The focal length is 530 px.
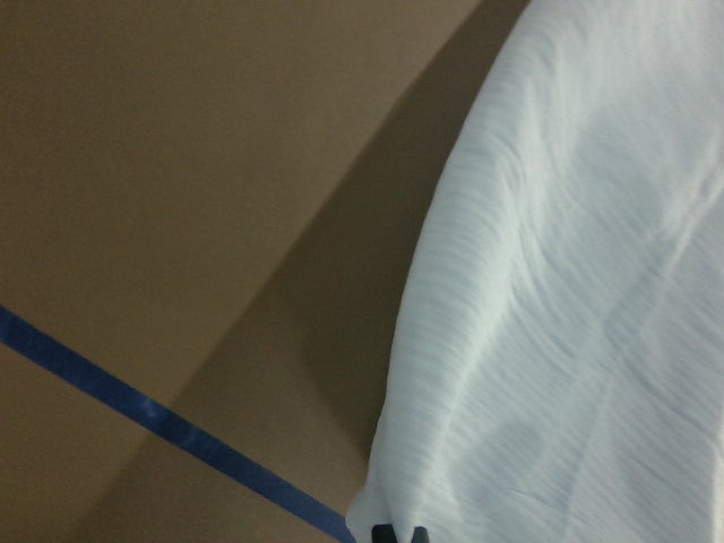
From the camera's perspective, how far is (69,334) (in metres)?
0.18

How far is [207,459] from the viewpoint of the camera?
20.0 centimetres

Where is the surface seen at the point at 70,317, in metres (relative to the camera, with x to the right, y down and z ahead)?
(-0.098, 0.014, 0.177)

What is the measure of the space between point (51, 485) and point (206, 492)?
0.173 ft

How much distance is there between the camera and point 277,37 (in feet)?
0.63

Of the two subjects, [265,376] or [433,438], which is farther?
[265,376]

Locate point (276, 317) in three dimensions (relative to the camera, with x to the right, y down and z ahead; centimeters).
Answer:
(-3.3, 1.7, 20.3)

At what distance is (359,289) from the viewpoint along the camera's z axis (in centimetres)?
21.5

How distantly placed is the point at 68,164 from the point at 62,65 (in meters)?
0.03

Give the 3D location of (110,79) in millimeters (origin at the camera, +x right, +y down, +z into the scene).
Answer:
(-84, -65, 174)

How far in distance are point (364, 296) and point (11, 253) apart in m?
0.12

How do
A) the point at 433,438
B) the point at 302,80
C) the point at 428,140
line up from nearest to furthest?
the point at 433,438 → the point at 302,80 → the point at 428,140

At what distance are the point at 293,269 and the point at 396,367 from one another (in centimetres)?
5.6

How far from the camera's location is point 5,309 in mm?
170

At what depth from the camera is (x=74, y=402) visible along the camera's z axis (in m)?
0.18

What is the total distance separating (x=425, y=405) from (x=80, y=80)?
15.6 cm

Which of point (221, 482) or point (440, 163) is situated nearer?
point (221, 482)

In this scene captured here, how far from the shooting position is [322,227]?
0.21m

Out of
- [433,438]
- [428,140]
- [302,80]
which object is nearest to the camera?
[433,438]

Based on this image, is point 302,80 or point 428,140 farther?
point 428,140

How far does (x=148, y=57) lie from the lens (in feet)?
0.58

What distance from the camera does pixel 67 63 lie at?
6.67 inches

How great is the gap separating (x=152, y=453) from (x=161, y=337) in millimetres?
43
